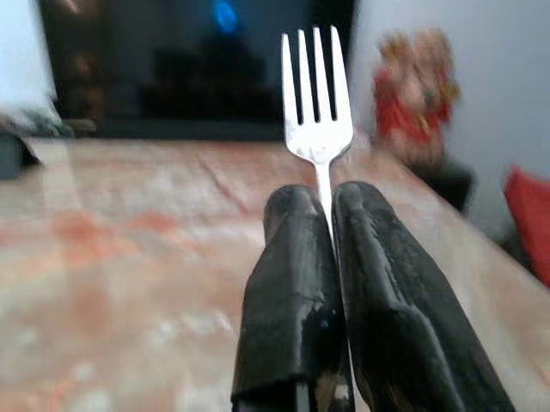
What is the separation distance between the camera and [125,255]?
362 mm

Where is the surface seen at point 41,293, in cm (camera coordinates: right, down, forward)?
(-20.5, 7.8, 30.4)

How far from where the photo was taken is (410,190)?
0.56 m

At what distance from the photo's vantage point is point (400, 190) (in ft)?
1.84

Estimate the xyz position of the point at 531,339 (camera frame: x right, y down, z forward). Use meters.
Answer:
(0.206, 0.108, 0.277)

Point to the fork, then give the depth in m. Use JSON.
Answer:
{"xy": [319, 141], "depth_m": 0.115}

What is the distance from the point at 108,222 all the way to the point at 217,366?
262 millimetres

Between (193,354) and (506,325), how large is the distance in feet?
0.84

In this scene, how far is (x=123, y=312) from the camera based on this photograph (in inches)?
11.30

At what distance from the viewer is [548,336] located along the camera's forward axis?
0.28 meters

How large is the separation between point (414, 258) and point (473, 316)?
0.29 metres

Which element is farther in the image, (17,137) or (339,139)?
(17,137)

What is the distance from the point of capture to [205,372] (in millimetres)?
237

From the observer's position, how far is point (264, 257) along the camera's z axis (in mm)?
72

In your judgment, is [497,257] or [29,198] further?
[29,198]

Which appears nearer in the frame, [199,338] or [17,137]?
[199,338]

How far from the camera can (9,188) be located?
1.678 ft

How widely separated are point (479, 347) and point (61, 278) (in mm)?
356
